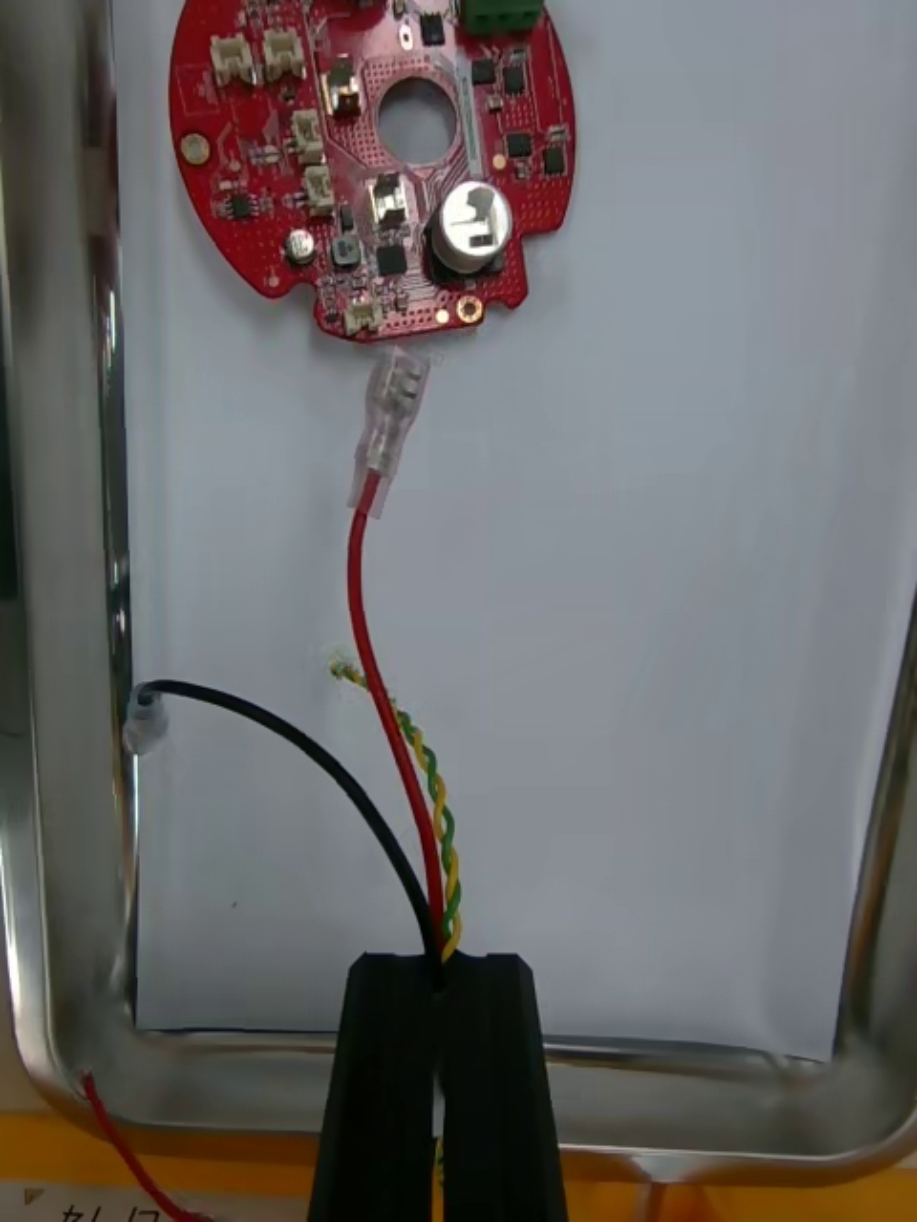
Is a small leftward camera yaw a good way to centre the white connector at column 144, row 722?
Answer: Yes.
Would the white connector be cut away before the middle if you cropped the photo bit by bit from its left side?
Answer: Yes.
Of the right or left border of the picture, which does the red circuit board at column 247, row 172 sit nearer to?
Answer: Left.
